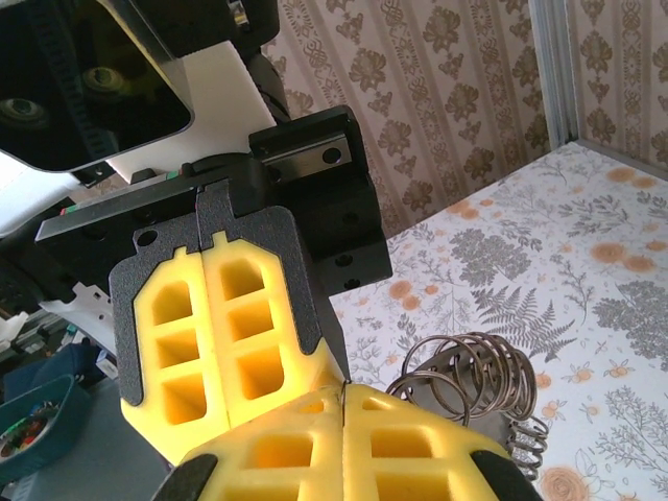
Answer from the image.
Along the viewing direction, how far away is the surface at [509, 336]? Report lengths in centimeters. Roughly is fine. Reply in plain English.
About 54 cm from the camera.
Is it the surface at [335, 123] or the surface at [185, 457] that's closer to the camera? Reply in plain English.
I'd say the surface at [185, 457].
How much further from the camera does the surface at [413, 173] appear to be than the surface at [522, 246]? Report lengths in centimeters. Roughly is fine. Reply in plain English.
Roughly 18 cm.
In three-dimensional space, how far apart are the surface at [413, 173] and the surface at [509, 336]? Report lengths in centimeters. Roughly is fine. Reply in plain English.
Close to 40 cm.
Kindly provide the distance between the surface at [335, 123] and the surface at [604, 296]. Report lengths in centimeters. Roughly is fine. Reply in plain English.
Best guess: 53 cm.
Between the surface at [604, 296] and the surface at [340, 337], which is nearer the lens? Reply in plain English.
The surface at [340, 337] is closest.
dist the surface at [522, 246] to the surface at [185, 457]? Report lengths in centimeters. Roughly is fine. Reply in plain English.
roughly 66 cm
